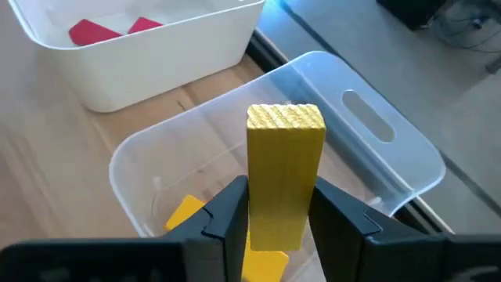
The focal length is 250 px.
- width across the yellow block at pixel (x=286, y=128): 2.3 centimetres.
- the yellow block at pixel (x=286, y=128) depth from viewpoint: 7.4 centimetres.
